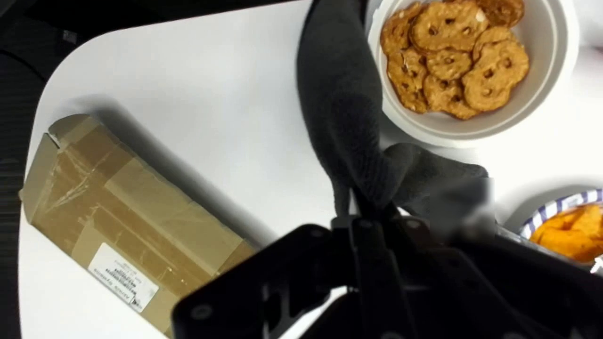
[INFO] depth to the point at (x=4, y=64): 1291 mm
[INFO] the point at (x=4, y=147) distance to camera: 1350 mm
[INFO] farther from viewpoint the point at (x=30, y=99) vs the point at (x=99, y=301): The point at (x=30, y=99)
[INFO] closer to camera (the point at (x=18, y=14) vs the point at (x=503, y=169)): The point at (x=503, y=169)
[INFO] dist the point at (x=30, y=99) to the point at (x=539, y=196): 1605 mm
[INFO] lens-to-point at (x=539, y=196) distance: 328 mm
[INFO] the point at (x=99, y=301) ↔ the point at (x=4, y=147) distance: 1301 mm
